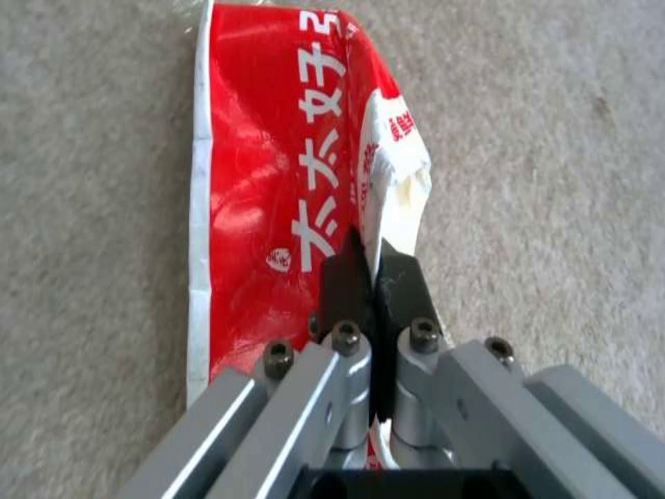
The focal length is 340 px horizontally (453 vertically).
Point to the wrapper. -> 264,172
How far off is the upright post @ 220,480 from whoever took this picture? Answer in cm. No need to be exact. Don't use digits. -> Can't see any upright post
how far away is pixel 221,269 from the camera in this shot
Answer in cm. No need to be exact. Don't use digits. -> Thirteen centimetres
